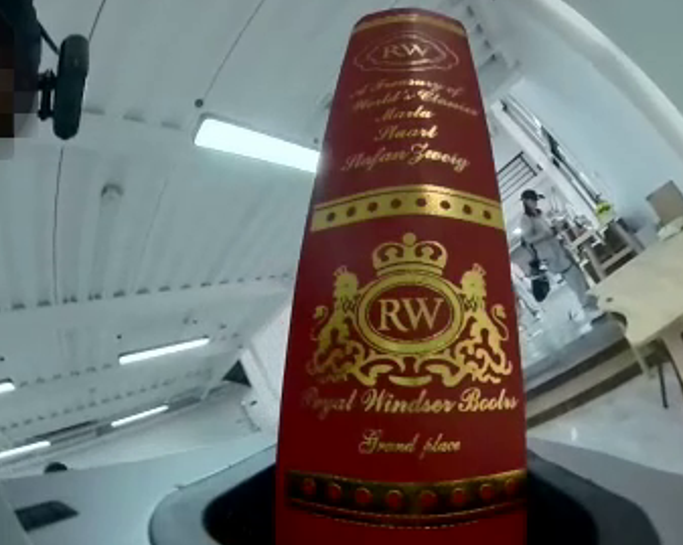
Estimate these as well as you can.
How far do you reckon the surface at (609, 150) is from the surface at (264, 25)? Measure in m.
2.60
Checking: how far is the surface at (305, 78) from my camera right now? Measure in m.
1.91
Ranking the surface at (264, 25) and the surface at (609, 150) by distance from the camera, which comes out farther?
surface at (609, 150)
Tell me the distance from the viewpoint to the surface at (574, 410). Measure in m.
1.74
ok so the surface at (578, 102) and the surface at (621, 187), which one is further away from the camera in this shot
surface at (621, 187)
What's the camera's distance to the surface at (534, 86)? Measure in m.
2.35
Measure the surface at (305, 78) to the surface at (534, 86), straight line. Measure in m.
2.17
